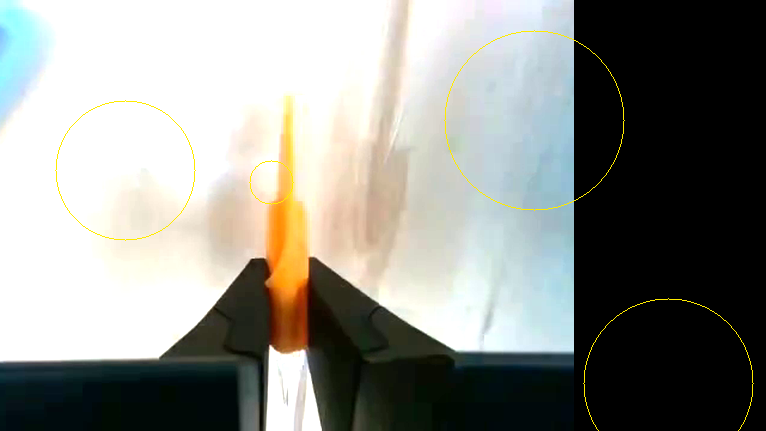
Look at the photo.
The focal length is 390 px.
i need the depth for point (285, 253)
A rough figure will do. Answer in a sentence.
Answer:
The depth of point (285, 253) is 4 inches.
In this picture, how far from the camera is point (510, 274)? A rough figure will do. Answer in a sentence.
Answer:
The distance between the lens and point (510, 274) is 5 inches.
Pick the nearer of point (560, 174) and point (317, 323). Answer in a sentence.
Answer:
In this photo, of point (560, 174) and point (317, 323), the one closer to the camera is point (317, 323).
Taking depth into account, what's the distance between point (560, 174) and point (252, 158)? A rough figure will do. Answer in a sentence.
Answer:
The vector from point (560, 174) to point (252, 158) has a length of 4 inches.
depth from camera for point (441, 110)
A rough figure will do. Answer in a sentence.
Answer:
The distance from the camera to point (441, 110) is 4 inches.
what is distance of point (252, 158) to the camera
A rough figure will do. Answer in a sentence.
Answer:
The camera is separated from point (252, 158) by 4 inches.
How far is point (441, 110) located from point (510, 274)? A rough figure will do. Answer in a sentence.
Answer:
Point (441, 110) and point (510, 274) sit about 2 inches from each other.
